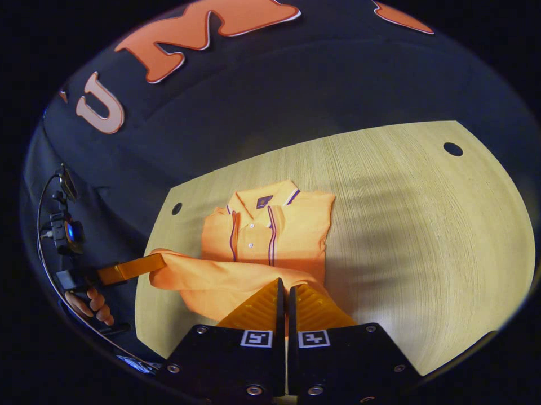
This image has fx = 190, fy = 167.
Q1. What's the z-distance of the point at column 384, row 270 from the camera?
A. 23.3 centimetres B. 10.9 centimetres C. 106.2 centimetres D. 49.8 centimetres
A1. A. 23.3 centimetres

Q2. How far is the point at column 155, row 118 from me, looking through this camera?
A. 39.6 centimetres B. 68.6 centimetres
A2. A. 39.6 centimetres

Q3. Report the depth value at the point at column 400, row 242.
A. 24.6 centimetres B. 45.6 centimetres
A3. A. 24.6 centimetres

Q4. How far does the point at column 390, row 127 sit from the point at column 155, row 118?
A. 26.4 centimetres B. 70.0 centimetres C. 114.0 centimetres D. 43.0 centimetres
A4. B. 70.0 centimetres

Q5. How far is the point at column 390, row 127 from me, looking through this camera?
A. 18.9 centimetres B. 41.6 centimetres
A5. B. 41.6 centimetres

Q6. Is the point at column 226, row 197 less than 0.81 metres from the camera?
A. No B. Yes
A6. B. Yes

